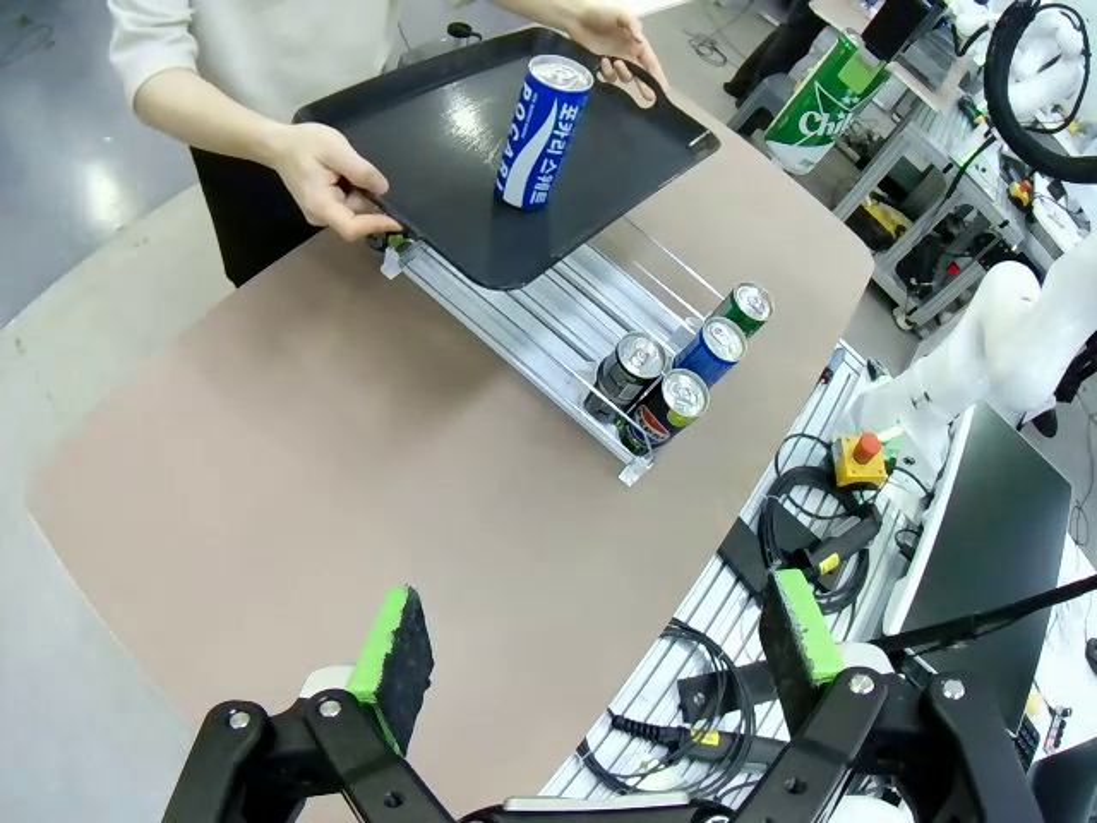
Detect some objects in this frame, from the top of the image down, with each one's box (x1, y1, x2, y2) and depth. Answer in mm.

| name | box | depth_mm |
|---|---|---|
| blue soda can | [495, 55, 593, 211] | 482 |
| metal can rack | [382, 218, 725, 487] | 723 |
| green soda can | [716, 281, 773, 338] | 639 |
| blue soda can | [674, 315, 747, 386] | 604 |
| black soda can | [584, 331, 667, 422] | 586 |
| black soda can | [617, 369, 710, 454] | 585 |
| black monitor | [884, 405, 1071, 730] | 914 |

